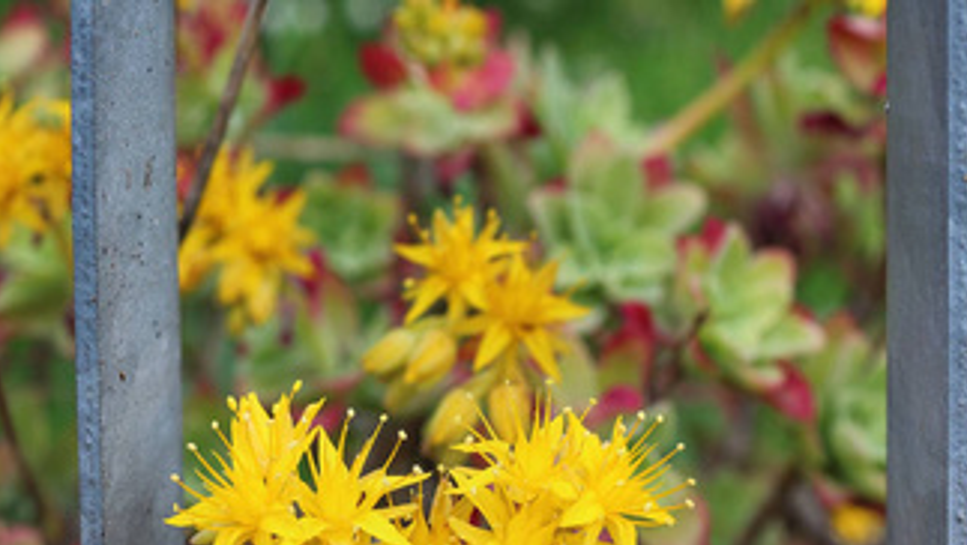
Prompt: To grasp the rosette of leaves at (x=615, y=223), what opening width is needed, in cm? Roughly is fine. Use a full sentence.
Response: The width across the rosette of leaves at (x=615, y=223) works out to 3 cm.

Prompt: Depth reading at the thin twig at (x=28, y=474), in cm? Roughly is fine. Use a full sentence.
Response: The thin twig at (x=28, y=474) sits 42 cm from the camera.

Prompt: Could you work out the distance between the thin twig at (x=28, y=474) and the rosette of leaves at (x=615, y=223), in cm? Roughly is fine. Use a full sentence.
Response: From the thin twig at (x=28, y=474) to the rosette of leaves at (x=615, y=223) it is 12 cm.

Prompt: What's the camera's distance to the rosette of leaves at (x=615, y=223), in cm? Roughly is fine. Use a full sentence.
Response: Along the camera's viewing axis, the rosette of leaves at (x=615, y=223) is 44 cm out.

